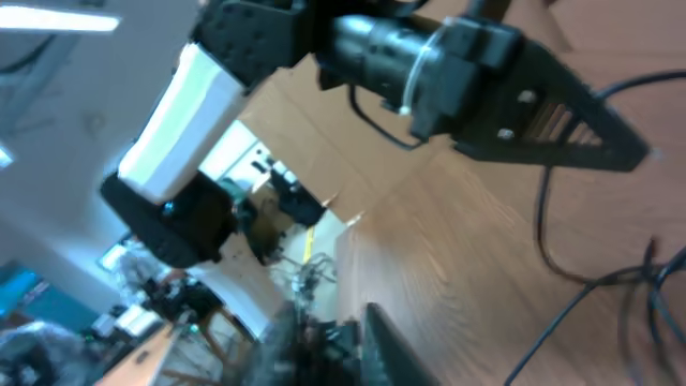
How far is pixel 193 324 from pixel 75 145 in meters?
3.439

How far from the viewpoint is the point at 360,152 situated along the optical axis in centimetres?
100.3

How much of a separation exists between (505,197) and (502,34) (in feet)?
1.819

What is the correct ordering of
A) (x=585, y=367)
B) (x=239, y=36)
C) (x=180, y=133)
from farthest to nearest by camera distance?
1. (x=585, y=367)
2. (x=180, y=133)
3. (x=239, y=36)

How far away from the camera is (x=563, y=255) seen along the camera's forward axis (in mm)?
481

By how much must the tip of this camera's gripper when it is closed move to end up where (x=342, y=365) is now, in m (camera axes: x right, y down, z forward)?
(0.004, 0.246, 0.465)

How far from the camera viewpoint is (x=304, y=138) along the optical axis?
3.232 feet

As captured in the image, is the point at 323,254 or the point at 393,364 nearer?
the point at 393,364

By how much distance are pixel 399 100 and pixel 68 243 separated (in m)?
5.565

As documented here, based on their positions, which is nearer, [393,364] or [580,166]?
[393,364]

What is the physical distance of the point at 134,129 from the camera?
401.5cm

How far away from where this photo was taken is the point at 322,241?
132.23 inches

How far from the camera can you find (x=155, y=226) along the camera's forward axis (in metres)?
0.355

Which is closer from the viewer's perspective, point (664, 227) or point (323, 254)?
point (664, 227)

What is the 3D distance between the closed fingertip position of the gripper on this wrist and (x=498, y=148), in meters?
0.142

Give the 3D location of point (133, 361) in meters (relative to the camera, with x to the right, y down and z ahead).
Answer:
(-1.114, 0.919, 1.858)

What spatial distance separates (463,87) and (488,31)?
0.026 meters

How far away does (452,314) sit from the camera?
546 millimetres

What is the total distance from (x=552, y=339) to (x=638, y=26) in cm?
60.3

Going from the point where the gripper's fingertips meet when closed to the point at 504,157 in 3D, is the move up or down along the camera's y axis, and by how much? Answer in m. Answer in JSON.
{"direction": "up", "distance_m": 0.054}

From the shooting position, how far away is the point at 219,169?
13.006ft

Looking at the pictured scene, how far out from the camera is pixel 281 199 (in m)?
3.722

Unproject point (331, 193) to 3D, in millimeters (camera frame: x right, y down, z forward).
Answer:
(-26, 7, 1049)

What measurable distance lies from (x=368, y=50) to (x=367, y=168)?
0.805 m

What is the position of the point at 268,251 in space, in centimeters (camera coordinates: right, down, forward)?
(-79.5, 66.6, 386.3)

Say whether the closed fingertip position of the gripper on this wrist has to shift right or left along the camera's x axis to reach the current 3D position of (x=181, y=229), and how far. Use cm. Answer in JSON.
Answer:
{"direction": "left", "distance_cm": 16.4}

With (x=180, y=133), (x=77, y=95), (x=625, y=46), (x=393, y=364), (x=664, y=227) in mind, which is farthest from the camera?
(x=77, y=95)
